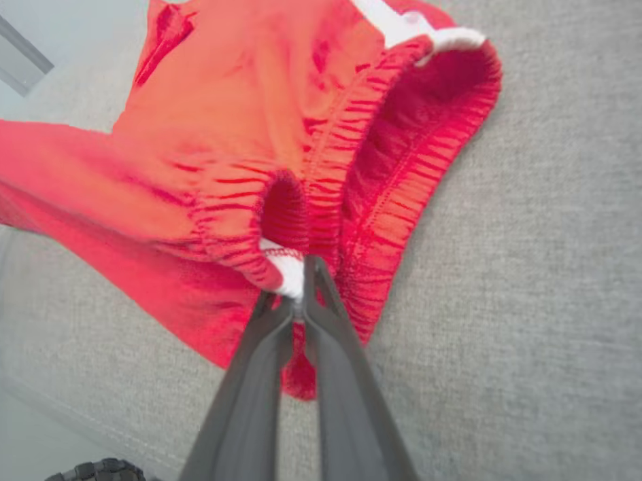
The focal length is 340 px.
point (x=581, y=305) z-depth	10.5 centimetres.
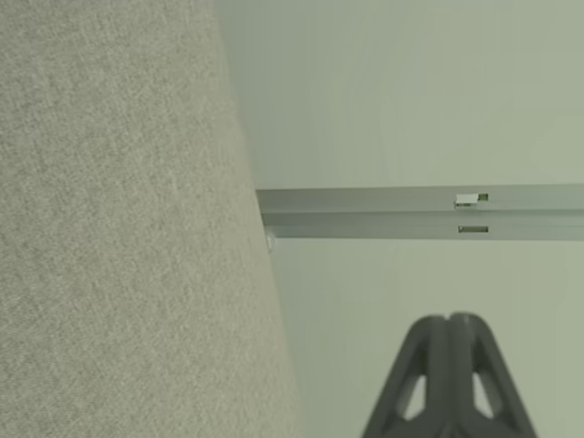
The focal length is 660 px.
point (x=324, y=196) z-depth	75.0 centimetres.
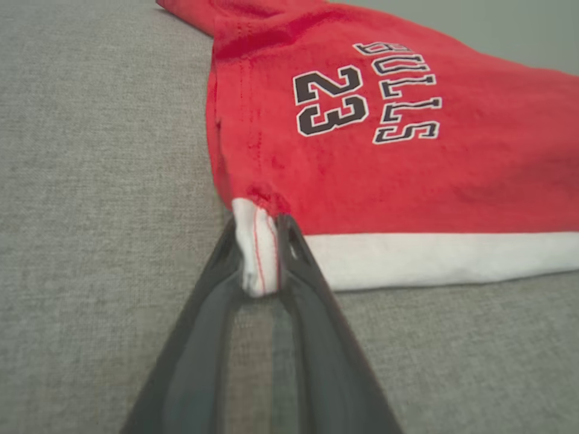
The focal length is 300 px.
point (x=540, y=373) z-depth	10.3 centimetres.
